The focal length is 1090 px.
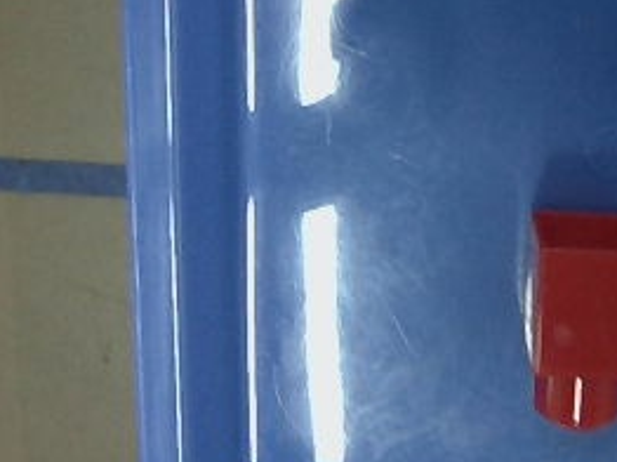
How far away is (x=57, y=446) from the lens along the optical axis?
1.090 feet

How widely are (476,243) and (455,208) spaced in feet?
0.04

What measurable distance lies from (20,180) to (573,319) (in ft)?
0.50

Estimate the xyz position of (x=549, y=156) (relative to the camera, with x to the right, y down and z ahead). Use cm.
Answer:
(6.4, -1.9, 28.6)

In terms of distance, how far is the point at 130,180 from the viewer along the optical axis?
10.30 inches

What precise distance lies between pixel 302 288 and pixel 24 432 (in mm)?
90

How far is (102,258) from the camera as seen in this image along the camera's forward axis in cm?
31.6

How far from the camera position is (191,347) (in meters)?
0.28

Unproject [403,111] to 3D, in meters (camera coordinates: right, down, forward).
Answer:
(0.025, -0.031, 0.285)

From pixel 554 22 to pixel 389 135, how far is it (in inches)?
2.07

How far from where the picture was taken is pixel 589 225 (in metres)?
0.28

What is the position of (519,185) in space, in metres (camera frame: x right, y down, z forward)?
(0.056, -0.012, 0.289)

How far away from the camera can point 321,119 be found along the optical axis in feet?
0.94

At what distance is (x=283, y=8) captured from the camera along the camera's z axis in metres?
0.28

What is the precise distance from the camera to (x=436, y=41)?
0.913ft

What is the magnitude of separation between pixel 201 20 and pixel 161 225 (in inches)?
1.91

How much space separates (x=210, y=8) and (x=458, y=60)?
0.07m

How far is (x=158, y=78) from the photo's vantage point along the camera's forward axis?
25.3 cm
